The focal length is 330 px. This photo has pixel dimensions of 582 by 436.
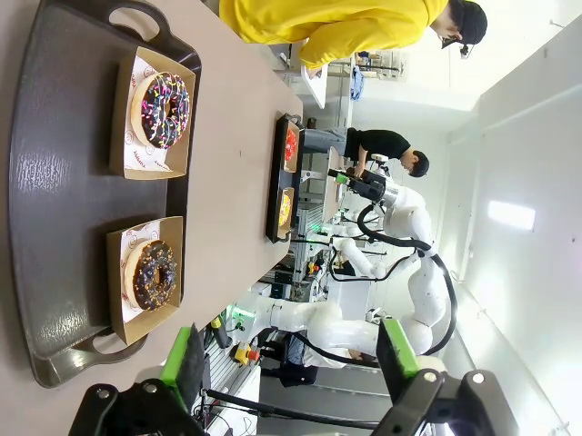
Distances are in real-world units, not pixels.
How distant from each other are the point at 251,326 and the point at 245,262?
16.95 inches

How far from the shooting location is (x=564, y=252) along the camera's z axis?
6.226ft

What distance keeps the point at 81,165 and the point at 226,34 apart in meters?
0.40

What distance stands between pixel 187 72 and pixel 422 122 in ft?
15.75

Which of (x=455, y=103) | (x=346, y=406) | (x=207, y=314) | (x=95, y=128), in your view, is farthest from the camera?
(x=455, y=103)

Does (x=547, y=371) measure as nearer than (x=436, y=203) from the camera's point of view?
Yes

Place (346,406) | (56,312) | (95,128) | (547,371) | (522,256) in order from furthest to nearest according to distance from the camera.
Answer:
(346,406)
(522,256)
(547,371)
(95,128)
(56,312)

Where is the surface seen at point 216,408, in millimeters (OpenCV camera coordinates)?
(-259, 662, 1023)

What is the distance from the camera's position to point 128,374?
39.5 cm

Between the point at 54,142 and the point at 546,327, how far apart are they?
3.02m

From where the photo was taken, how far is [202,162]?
0.55 m

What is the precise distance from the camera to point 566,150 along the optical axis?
1.89 m

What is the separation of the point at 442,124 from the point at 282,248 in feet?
14.10

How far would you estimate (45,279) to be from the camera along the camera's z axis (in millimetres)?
256

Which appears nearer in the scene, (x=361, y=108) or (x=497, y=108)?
(x=497, y=108)

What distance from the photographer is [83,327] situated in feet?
1.02

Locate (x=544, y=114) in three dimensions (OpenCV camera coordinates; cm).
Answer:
(227.1, -95.9, 219.4)

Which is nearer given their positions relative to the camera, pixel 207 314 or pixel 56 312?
pixel 56 312

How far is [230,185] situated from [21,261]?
0.48m

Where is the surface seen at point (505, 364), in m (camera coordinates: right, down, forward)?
(2.081, 1.379, 2.486)

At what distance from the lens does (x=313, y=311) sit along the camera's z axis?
1.13 meters

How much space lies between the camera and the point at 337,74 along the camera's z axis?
4072 millimetres

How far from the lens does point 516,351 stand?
7.739ft
